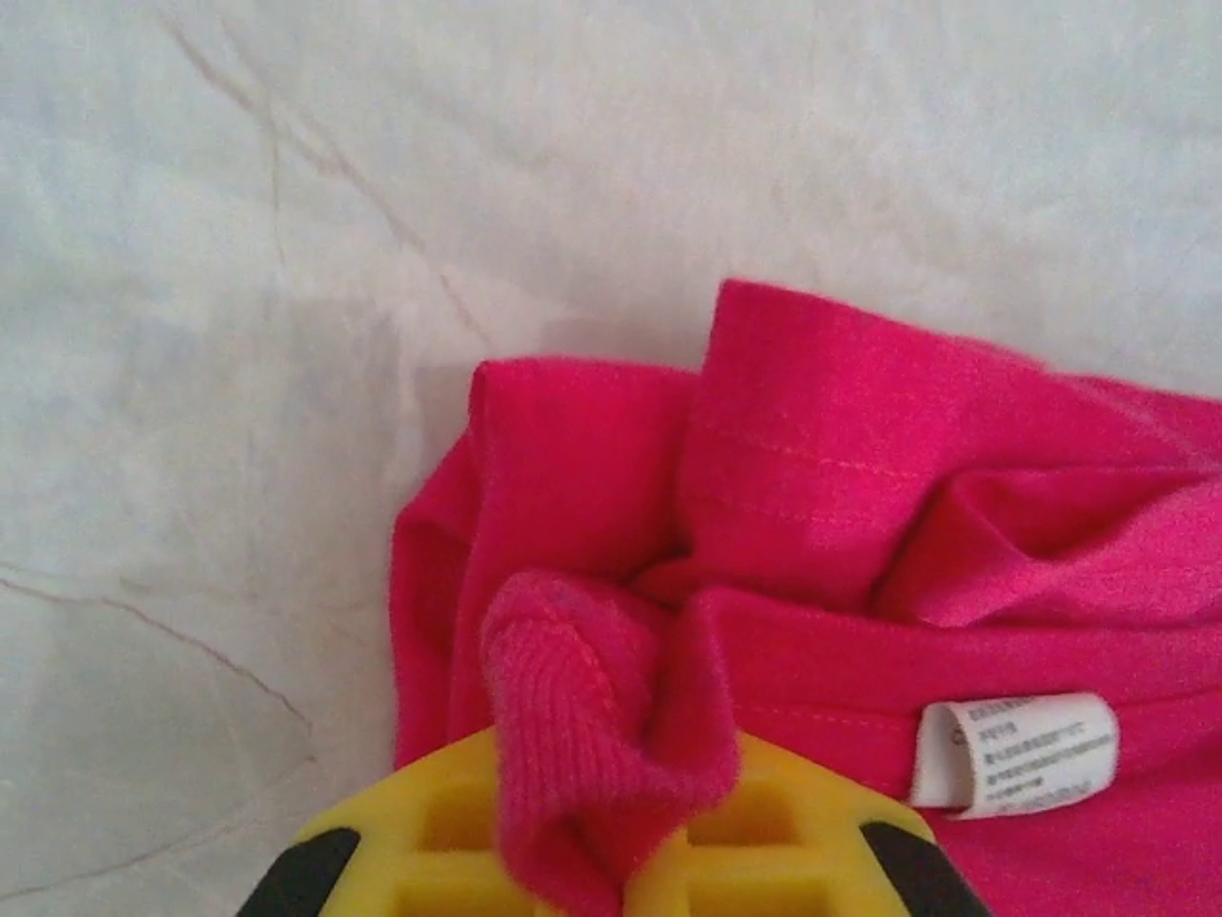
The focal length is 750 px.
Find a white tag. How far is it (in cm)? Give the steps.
Location: (1012, 755)
Edge pixels: (1009, 700), (1017, 813)
Span in pixels = √((1017 - 1009)² + (813 - 700)²) = 113 px
Physical span ≈ 1.5 cm
Depth = focal length × physical span / span in pixels = 750 × 1.5 / 113 = 10.0 cm
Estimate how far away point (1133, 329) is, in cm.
15.2
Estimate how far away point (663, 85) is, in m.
0.107
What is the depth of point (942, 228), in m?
0.130
